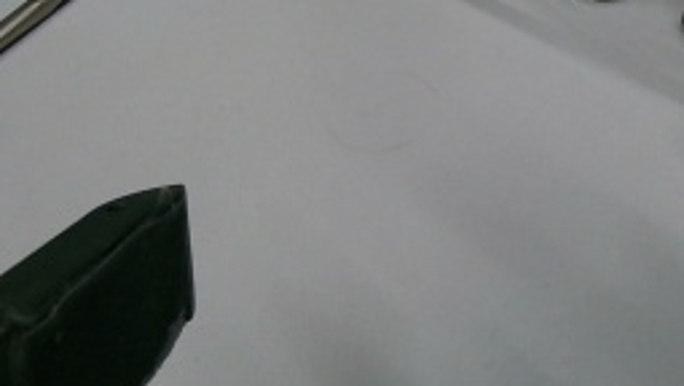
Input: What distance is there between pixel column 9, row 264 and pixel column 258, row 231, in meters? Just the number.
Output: 0.080
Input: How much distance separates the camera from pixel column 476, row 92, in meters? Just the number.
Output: 0.196
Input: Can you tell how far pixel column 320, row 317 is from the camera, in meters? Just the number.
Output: 0.158
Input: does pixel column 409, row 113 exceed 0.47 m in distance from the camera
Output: no
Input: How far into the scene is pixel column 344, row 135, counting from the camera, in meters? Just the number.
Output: 0.197
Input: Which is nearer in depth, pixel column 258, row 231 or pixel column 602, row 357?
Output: pixel column 602, row 357
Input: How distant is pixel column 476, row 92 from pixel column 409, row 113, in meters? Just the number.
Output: 0.025
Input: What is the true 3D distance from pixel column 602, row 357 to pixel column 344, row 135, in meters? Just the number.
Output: 0.105
